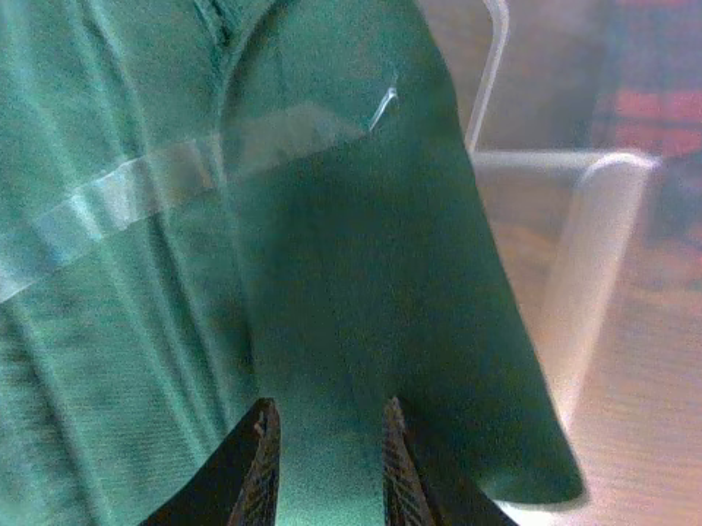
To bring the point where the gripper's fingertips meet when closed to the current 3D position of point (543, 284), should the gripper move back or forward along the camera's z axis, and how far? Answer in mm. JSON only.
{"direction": "forward", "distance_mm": 121}

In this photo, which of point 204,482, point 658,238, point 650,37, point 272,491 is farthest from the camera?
point 658,238

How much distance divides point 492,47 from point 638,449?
19.9 centimetres

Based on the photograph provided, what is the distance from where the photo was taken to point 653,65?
194 millimetres

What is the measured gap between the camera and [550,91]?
7.81 inches

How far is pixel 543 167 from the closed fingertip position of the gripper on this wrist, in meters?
0.159

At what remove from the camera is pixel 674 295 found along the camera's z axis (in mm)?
226

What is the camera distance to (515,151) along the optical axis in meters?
0.203

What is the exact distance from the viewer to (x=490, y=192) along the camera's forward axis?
203 millimetres

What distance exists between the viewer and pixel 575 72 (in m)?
0.197

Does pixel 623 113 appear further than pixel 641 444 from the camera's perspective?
No

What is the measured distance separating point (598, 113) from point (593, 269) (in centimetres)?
6.8

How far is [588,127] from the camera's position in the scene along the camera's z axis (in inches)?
7.98

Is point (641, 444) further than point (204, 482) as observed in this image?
Yes

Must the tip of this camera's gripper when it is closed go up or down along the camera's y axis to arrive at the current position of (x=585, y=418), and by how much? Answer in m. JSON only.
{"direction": "down", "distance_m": 0.039}

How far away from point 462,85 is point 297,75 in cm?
9.6

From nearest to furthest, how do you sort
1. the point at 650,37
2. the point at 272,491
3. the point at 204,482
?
the point at 204,482 < the point at 272,491 < the point at 650,37

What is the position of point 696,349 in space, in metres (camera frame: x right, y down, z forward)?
(0.166, 0.042, 0.233)

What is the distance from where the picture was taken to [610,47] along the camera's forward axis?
0.194 metres

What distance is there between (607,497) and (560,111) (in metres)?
0.181

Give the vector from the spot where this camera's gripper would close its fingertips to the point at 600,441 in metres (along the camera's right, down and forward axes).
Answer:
(0.122, 0.050, 0.134)

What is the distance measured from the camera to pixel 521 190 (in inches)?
8.11

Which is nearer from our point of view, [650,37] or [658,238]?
[650,37]

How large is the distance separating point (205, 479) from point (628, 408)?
22.8cm

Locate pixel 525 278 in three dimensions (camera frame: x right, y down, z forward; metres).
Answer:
(0.077, 0.007, 0.213)

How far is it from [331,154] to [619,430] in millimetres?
201

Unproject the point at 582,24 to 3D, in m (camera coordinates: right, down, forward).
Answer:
(0.093, -0.096, 0.192)
